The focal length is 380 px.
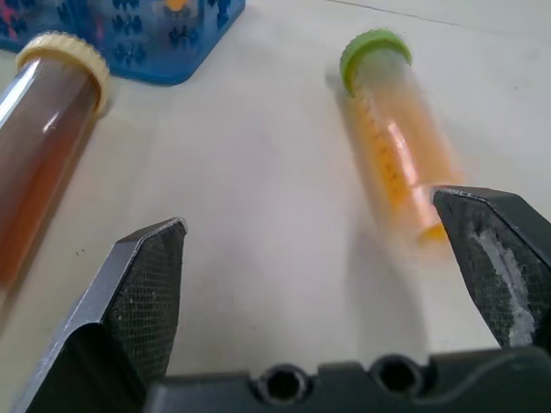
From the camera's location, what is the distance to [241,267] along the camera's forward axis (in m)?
0.13

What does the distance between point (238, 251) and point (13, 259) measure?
6.9 cm

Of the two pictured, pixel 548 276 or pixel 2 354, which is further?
pixel 2 354

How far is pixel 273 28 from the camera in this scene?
235 mm

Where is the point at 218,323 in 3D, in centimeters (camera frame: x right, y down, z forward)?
(-1.7, 3.5, 11.4)

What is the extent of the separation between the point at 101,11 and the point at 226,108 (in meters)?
0.08

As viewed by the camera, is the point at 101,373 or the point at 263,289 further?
the point at 263,289

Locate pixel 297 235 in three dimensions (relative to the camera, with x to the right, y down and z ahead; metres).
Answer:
(0.008, 0.011, 0.139)

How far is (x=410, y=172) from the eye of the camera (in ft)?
0.47

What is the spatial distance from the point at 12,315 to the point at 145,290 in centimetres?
6.5

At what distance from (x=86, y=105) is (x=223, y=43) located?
95 mm

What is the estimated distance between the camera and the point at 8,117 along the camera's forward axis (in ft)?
0.41

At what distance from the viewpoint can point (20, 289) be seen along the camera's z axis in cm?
11.5

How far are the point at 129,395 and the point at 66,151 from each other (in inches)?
4.05

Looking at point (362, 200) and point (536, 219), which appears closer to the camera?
point (536, 219)

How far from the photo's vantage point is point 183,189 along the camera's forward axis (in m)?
0.15

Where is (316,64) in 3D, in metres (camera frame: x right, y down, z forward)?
(0.023, -0.082, 0.218)

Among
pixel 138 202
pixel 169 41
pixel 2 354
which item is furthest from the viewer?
pixel 169 41

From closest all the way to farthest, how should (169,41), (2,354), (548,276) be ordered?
(548,276), (2,354), (169,41)

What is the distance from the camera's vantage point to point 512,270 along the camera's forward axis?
72mm

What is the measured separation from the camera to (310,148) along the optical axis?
170mm

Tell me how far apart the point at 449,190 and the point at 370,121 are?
0.08 meters

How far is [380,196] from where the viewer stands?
0.16 meters
